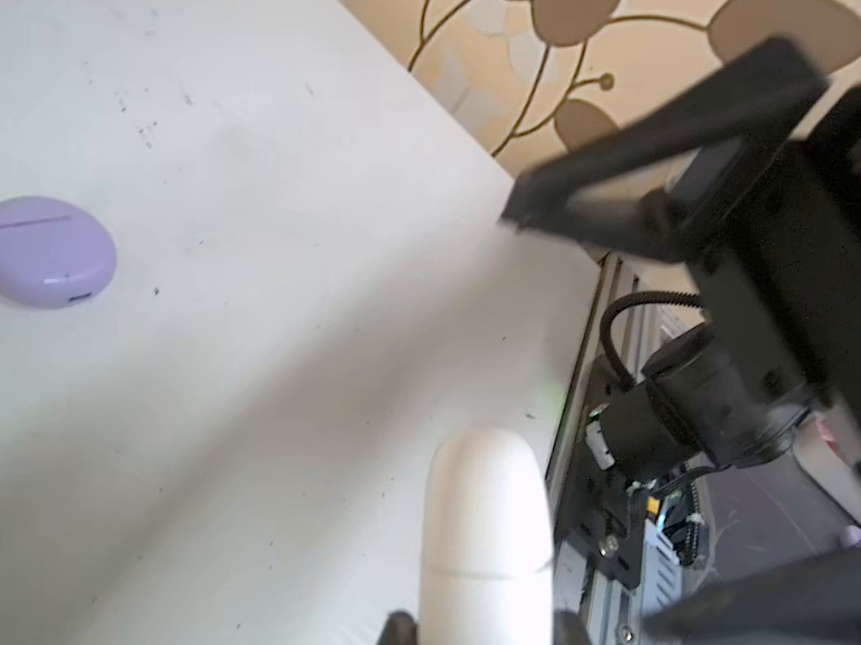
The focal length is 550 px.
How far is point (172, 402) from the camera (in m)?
0.252
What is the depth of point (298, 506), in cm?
26.2
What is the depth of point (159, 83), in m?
0.356
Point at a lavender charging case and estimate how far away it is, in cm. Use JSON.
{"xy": [43, 251], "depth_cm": 23.2}
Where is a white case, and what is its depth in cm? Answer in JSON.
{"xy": [488, 564], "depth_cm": 7.9}
